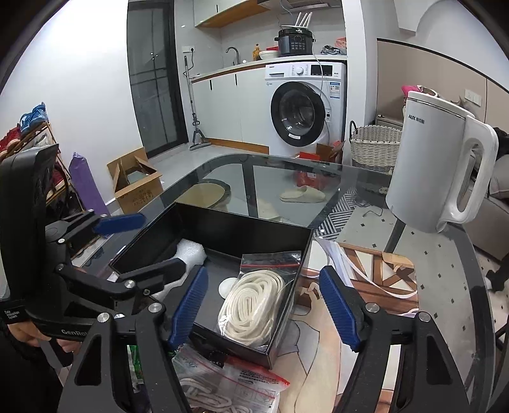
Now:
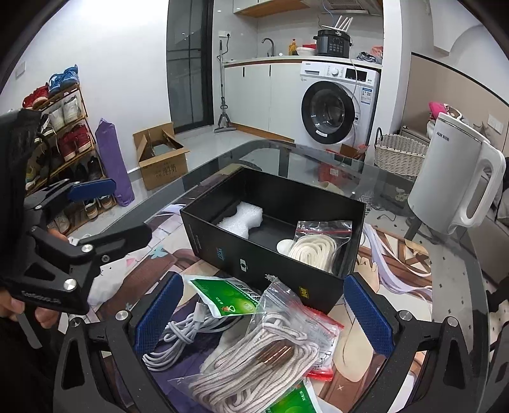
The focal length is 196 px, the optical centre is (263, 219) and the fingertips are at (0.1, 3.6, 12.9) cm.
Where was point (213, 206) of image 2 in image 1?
[148, 252]
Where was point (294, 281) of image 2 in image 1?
[218, 344]
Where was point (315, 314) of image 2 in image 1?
[252, 371]
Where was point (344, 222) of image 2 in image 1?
[292, 253]
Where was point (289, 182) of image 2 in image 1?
[226, 215]
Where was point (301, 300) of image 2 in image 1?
[236, 355]
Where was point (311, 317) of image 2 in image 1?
[246, 375]
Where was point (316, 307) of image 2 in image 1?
[255, 362]
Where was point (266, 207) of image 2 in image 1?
[209, 241]
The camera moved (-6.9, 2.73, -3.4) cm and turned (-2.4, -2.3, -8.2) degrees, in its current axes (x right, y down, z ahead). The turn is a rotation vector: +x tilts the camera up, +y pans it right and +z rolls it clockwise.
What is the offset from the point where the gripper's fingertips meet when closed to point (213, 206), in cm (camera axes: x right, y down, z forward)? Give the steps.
Same point in image 1: (148, 252)
Lens distortion: too large to triangulate
Depth by eye ≈ 24.0 cm
Right of the camera ≈ -6.3 cm
Down from the camera ≈ -1.6 cm
From the fingertips = (right, down, depth) - fingertips = (-6.3, -1.6, 24.0) - (0.1, 3.6, 12.9) = (-6.4, -5.2, 11.1) cm
Between the fingers? no
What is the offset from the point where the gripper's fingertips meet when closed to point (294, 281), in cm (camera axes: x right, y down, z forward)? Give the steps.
Same point in image 1: (218, 344)
Lens distortion: too large to triangulate
Depth by eye ≈ 16.3 cm
Right of the camera ≈ 2.7 cm
Down from the camera ≈ 5.3 cm
From the fingertips = (right, down, depth) - fingertips = (2.7, 5.3, 16.3) - (0.1, 3.6, 12.9) = (2.6, 1.7, 3.4) cm
Between the fingers? no
